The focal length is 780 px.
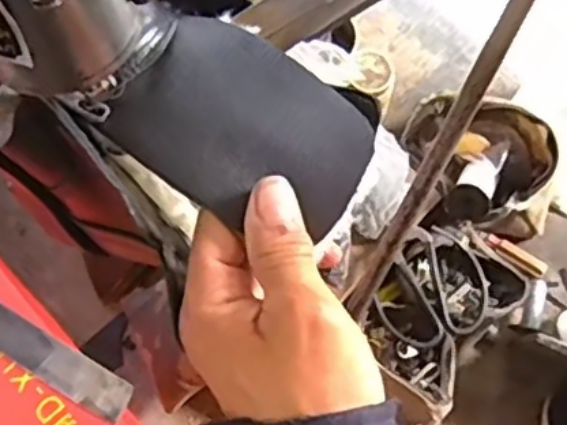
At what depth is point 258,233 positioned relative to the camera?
1.033 ft

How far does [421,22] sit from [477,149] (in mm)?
222

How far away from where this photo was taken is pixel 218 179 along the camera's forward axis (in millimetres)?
326

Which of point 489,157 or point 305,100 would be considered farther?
point 489,157

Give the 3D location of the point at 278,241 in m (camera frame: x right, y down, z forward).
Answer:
(-0.002, 0.012, 0.310)

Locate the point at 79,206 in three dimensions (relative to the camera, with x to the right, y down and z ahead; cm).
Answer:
(-10.4, -0.3, 39.9)

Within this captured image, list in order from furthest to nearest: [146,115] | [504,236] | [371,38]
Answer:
[371,38] → [504,236] → [146,115]

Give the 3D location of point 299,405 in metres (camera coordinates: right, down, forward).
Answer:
(0.006, 0.070, 0.283)

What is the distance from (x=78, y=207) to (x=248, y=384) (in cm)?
15.7

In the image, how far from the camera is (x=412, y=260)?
0.720m

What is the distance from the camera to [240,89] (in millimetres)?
332

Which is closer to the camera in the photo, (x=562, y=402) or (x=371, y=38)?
(x=562, y=402)

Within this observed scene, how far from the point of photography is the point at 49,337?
61.8 centimetres

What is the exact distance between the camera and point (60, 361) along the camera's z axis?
60.9 centimetres

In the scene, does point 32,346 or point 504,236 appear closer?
point 32,346

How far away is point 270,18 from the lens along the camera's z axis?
35.5 centimetres

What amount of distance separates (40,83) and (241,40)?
108mm

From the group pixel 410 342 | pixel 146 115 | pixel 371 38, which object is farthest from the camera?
pixel 371 38

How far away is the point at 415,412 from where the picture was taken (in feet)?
2.202

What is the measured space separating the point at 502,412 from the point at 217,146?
52.3 cm

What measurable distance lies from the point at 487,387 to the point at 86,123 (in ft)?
1.786

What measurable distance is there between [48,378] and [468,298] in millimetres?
388

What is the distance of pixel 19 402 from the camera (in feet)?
1.969
